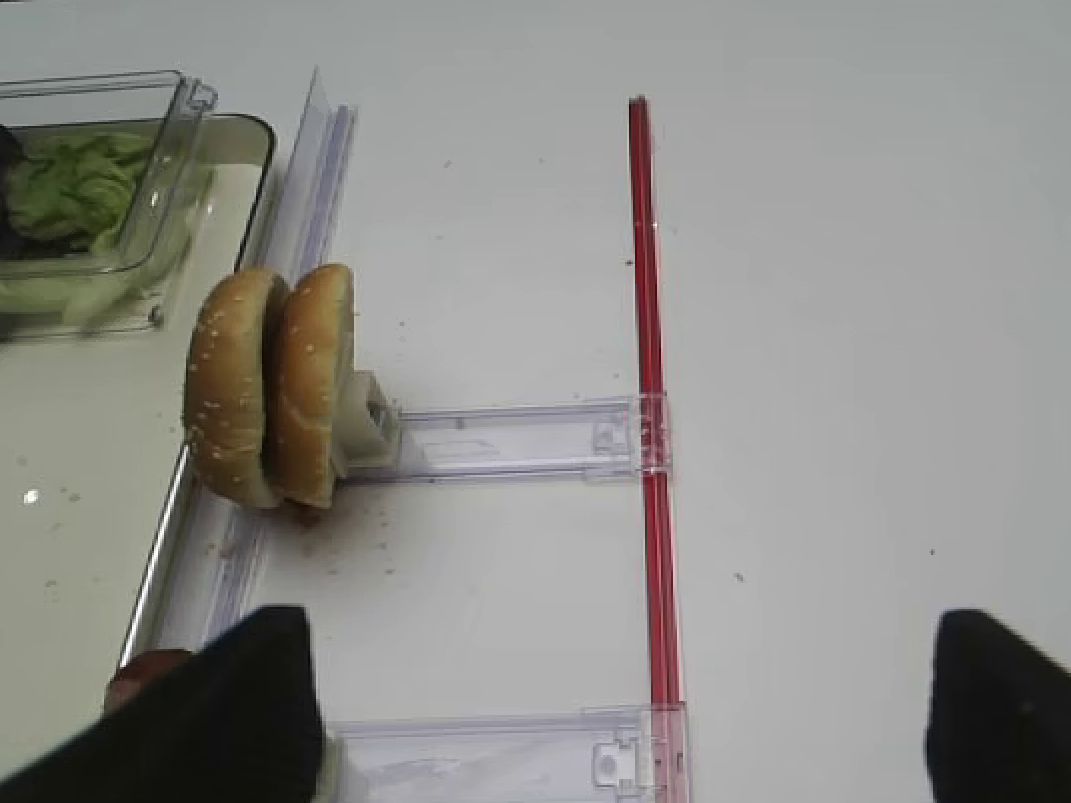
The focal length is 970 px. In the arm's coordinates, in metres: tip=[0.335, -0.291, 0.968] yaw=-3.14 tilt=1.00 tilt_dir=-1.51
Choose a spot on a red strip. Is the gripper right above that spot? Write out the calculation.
Red strip: at (666, 662)
Where the gripper would land: below the image
Gap right in the image ≈ -0.004 m
Gap up in the image ≈ 0.088 m
Image right, in the arm's axes = (cos(yaw), sin(yaw)) = (cos(-3.14), sin(-3.14)) = (-1.000, -0.002)
Image up, in the arm's axes = (-sin(yaw), cos(yaw)) = (0.002, -1.000)
Move = gap right × image right + gap up × image up = -0.004 × (-1.000, -0.002) + 0.088 × (0.002, -1.000) = (0.004, -0.088) m
Goal = tip + move = (0.335, -0.291) + (0.004, -0.088) = (0.339, -0.379) m
Length of the move = √(0.004² + (-0.088)²) = 0.088 m
Lined up (within 0.02 m)? 0.088 ≥ 0.02, so no
